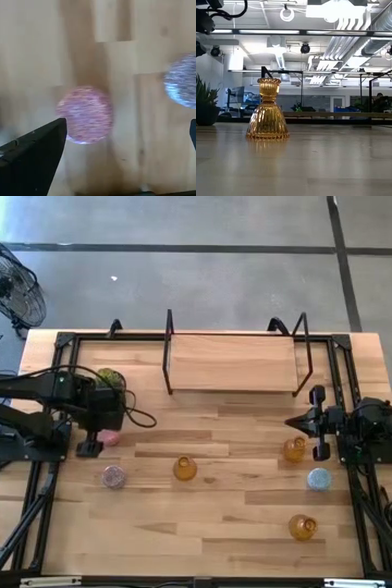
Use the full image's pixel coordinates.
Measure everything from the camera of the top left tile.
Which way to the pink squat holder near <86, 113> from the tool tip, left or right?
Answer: It's left for the pink squat holder near <86, 113>.
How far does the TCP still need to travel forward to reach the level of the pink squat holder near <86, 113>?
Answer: 0.072m.
